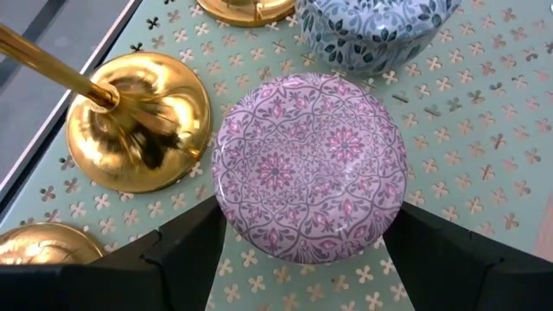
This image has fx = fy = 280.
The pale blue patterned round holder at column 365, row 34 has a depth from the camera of 0.097 m.
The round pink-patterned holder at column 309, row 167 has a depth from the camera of 0.080 m.
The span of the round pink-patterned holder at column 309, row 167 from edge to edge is 0.056 m.
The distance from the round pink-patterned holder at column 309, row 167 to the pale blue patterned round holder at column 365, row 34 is 0.053 m.
